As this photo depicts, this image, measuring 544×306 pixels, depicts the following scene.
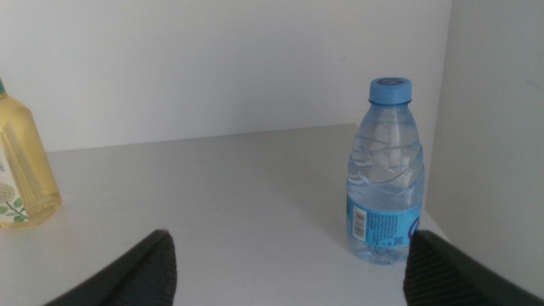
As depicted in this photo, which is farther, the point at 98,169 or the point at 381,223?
the point at 98,169

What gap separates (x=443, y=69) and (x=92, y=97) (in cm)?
56.1

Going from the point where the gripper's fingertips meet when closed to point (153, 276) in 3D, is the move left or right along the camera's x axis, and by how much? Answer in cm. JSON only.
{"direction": "left", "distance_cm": 3.7}

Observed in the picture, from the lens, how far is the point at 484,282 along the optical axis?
8.4 cm

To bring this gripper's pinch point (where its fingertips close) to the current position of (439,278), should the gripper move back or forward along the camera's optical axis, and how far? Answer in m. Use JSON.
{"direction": "back", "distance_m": 0.022}

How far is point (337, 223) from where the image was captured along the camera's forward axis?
1.342 feet

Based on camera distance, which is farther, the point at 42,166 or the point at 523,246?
the point at 523,246

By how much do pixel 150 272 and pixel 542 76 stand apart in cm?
48.6

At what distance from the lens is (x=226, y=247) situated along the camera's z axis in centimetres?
38.1

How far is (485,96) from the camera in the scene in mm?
534

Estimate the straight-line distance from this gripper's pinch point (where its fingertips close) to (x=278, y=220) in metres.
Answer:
0.30

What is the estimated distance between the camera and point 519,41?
1.504 ft

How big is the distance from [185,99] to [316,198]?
0.28 meters

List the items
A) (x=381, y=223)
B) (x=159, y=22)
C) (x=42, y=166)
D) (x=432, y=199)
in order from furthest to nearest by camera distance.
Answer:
(x=432, y=199) → (x=159, y=22) → (x=42, y=166) → (x=381, y=223)

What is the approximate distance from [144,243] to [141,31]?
0.52 m

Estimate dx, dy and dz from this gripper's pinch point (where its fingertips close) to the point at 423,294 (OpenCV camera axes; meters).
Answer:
(0.035, 0.007, -0.013)

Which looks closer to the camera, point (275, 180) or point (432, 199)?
point (275, 180)

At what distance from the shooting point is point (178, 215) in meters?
0.44

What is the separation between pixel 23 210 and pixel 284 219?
294 millimetres

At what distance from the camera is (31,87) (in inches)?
22.87

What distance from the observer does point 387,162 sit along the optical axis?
313mm

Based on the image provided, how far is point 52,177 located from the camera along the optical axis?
0.46 metres

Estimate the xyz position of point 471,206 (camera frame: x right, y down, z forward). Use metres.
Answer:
(0.307, 0.083, 0.595)

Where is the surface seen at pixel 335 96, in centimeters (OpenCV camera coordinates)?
(10.5, -9.2, 63.8)

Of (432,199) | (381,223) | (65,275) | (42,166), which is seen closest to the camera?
(381,223)

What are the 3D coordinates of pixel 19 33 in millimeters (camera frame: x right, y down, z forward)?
(-355, -167, 543)

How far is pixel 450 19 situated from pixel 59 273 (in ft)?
2.02
